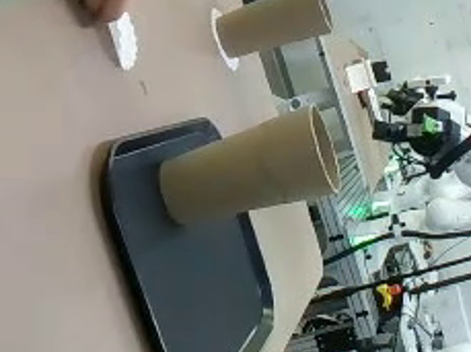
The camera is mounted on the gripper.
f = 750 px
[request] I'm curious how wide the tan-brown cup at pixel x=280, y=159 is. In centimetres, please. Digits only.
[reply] 6.7
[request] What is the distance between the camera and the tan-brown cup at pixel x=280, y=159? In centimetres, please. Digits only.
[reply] 64.8
